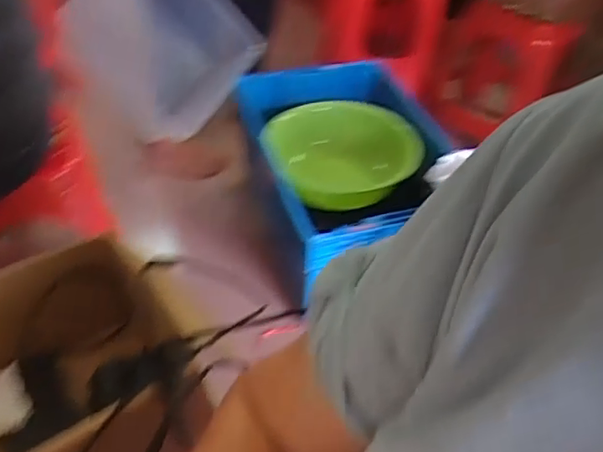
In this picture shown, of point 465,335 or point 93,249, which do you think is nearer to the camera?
point 465,335

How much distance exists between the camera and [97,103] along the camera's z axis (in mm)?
1267

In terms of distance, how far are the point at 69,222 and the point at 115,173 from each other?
1.256 ft

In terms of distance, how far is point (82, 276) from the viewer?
2.111 feet

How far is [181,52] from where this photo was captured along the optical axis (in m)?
1.25

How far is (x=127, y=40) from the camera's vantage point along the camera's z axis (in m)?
1.17

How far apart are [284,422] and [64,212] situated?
0.84m

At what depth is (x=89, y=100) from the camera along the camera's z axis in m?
1.25

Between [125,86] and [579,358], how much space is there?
1.23 m

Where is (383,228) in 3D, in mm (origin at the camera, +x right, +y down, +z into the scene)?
(150, 4, 1080)

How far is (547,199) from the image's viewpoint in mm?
208

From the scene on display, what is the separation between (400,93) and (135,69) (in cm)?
75.0

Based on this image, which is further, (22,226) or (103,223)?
(103,223)

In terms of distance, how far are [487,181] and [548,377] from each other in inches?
3.27

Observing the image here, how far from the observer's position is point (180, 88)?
1350 millimetres

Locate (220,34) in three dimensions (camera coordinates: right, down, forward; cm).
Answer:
(-17.2, -40.6, 124.5)

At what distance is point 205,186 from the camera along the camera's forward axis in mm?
1581

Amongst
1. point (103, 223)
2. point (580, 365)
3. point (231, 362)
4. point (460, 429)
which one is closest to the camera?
point (580, 365)

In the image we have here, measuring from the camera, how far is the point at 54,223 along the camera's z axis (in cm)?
107.3

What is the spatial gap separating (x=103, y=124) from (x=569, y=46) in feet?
3.90

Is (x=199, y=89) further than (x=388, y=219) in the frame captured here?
Yes

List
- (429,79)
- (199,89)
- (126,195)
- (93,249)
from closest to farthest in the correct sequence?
1. (93,249)
2. (199,89)
3. (126,195)
4. (429,79)

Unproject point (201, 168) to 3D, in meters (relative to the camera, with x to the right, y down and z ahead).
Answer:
(-0.264, -0.151, 1.544)
